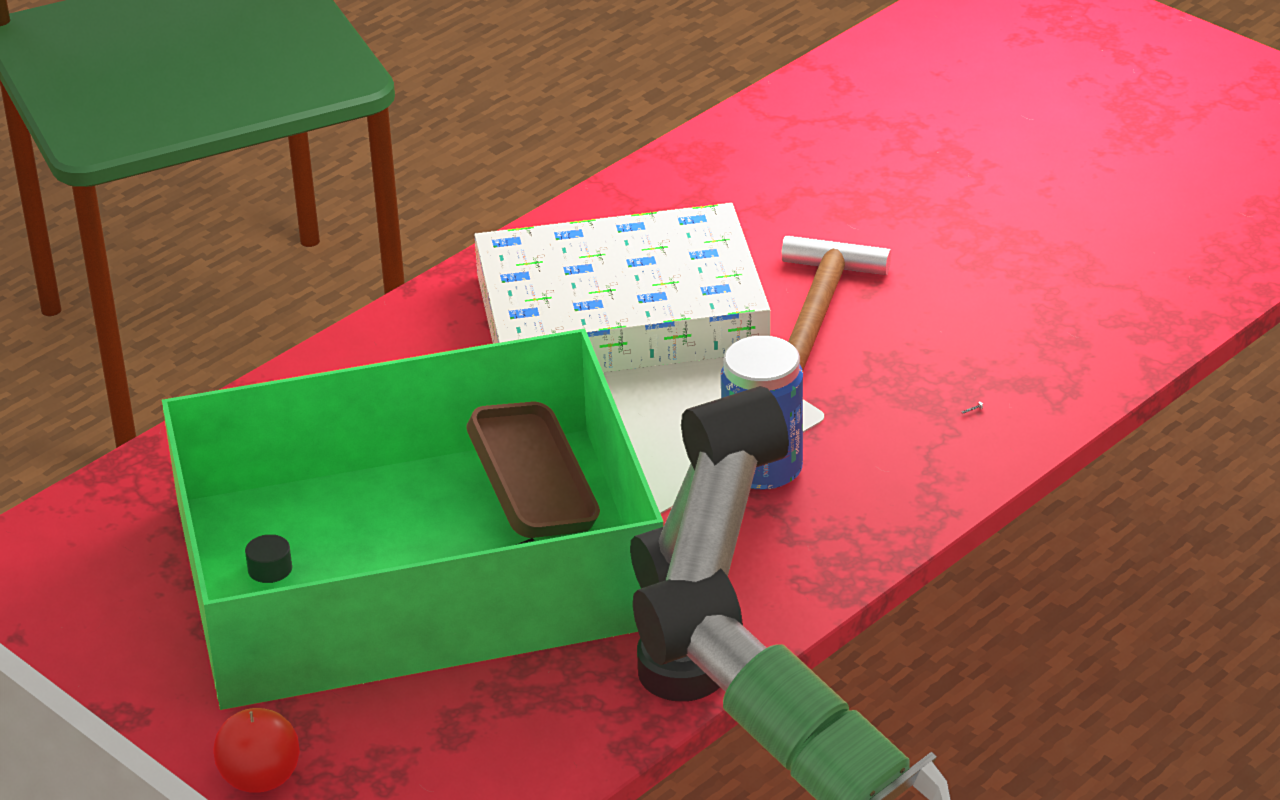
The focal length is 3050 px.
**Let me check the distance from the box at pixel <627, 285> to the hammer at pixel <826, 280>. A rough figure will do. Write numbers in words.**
twenty-one centimetres

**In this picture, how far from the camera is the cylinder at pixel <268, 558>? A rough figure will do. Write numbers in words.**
two hundred seventy-six centimetres

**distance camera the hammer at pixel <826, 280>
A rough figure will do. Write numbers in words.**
three hundred ten centimetres

